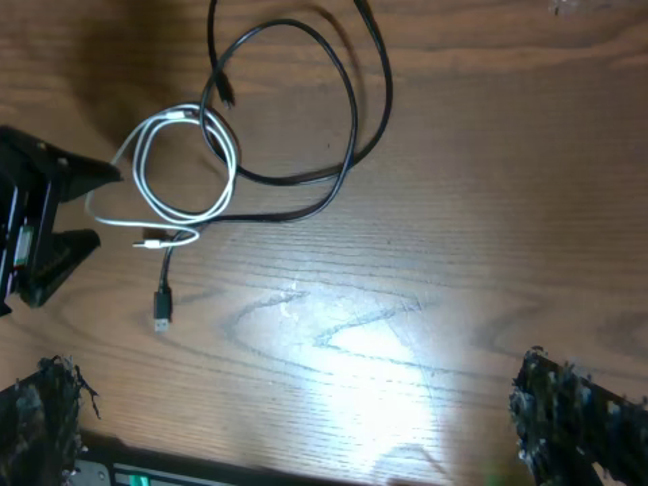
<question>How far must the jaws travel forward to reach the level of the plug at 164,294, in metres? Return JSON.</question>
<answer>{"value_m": 0.302}</answer>
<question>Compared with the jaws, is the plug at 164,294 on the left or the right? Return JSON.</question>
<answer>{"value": "left"}</answer>
